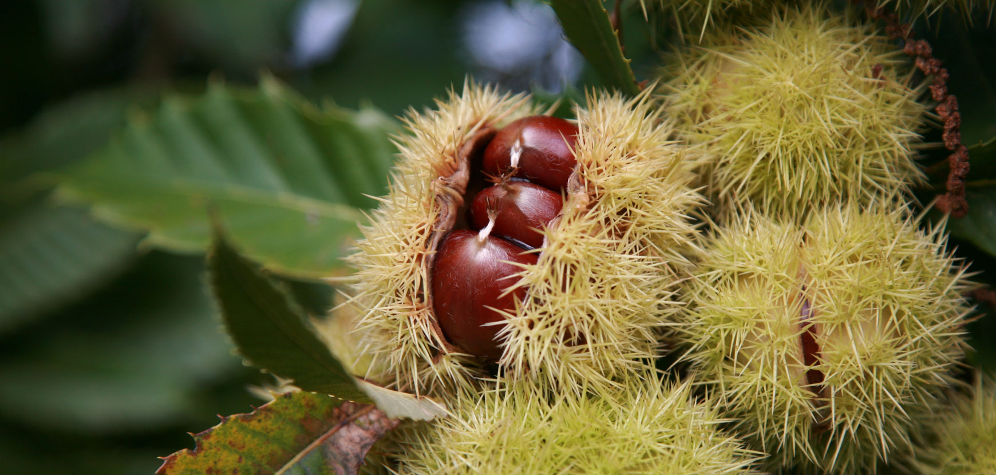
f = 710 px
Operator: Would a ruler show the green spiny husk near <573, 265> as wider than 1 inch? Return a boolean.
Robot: true
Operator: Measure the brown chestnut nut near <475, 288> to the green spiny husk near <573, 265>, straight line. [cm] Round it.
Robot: Approximately 2 centimeters.
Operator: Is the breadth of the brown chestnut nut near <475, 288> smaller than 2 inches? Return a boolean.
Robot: true
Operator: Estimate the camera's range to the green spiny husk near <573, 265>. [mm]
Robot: Maybe 136 millimeters.
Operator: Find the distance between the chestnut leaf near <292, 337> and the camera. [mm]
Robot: Roughly 124 millimeters from the viewpoint.
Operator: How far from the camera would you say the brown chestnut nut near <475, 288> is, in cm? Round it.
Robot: I'd say 14 centimeters.
